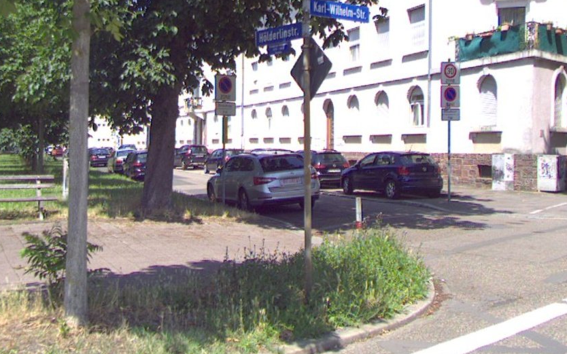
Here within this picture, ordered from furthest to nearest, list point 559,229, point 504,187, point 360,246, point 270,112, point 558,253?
1. point 270,112
2. point 504,187
3. point 559,229
4. point 558,253
5. point 360,246

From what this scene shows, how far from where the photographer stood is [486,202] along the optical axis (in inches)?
733

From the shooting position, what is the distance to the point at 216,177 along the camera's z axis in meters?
18.8

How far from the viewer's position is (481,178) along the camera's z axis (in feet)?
78.0

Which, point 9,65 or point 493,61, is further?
point 493,61

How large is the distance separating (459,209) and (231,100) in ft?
20.9

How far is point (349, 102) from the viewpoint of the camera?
105 ft

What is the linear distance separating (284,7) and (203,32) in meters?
1.92

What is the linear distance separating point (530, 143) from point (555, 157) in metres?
0.78

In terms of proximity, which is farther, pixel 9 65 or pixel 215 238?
pixel 9 65

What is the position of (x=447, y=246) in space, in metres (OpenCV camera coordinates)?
(2.54, 1.06, 11.46)

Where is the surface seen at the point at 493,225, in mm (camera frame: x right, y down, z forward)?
(3970, 886, 14011)

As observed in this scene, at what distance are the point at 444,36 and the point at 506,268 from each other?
1729cm

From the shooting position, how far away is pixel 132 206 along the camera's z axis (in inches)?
534

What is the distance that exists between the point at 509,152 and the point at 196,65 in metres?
12.5

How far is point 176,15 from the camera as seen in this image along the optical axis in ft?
39.2

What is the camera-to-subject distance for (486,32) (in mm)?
23345

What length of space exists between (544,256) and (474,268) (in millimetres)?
1698

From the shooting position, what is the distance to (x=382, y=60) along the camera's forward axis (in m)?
29.2

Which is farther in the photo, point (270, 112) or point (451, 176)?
point (270, 112)

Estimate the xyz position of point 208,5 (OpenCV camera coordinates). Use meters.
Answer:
(-1.35, -2.95, 11.89)

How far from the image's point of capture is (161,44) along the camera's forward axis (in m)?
12.6

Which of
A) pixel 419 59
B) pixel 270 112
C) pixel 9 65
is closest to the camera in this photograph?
pixel 9 65
